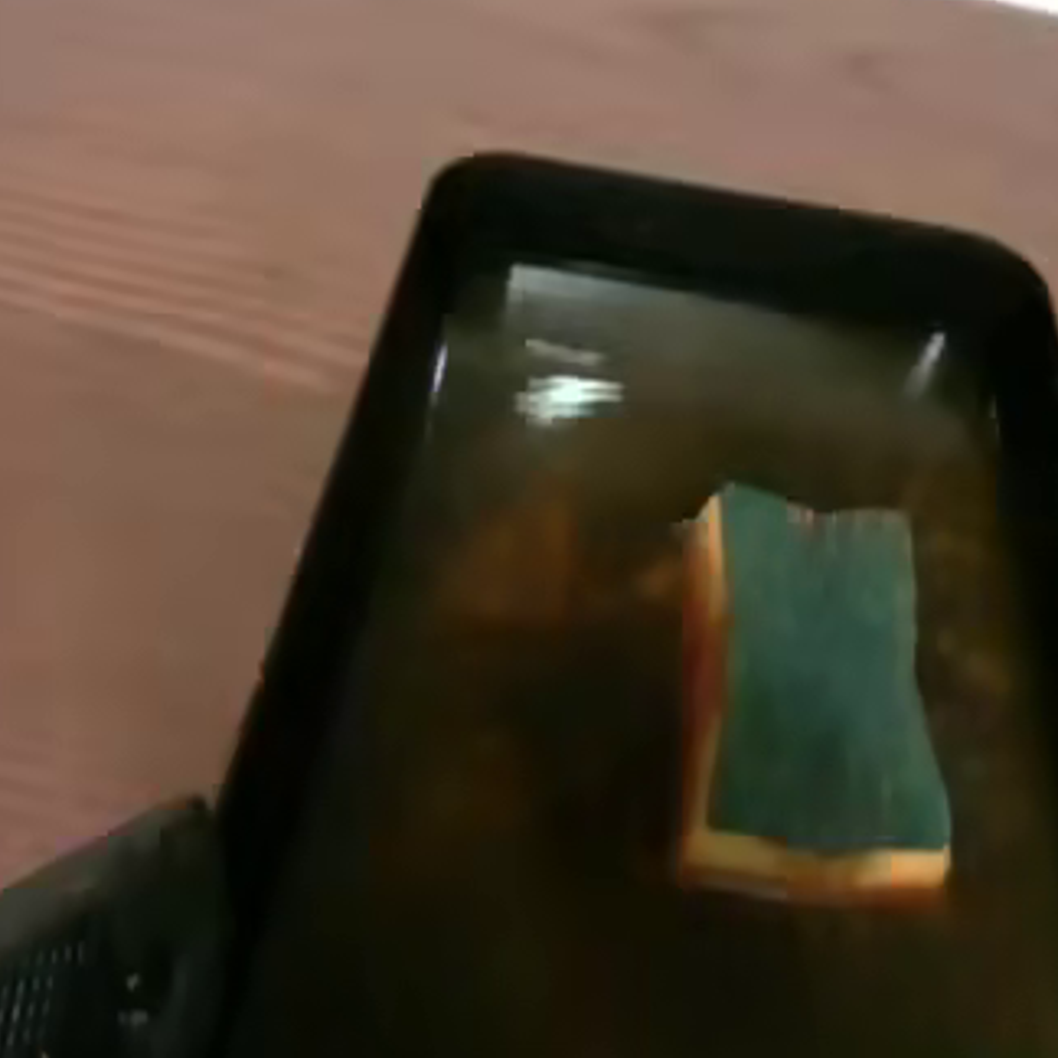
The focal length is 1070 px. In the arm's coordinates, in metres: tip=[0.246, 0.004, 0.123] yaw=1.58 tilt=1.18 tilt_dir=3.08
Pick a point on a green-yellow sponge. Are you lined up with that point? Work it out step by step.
Green-yellow sponge: pixel (824, 680)
Spot straight below the gripper: below the image
Error right in the image: about 0.050 m
Error up in the image: about 0.087 m
Image right, in the arm's axes = (cos(yaw), sin(yaw)) = (cos(1.58), sin(1.58)) = (-0.009, 1.000)
Image up, in the arm's axes = (-sin(yaw), cos(yaw)) = (-1.000, -0.009)
Move = error right * image right + error up * image up = 0.050 * (-0.009, 1.000) + 0.087 * (-1.000, -0.009) = (-0.087, 0.049) m
New position = tip + move = (0.246, 0.004) + (-0.087, 0.049) = (0.159, 0.053) m
Length of the move = sqrt((-0.087)^2 + 0.049^2) = 0.100 m
Lined up (within 0.02 m)? 0.100 >= 0.02, so no
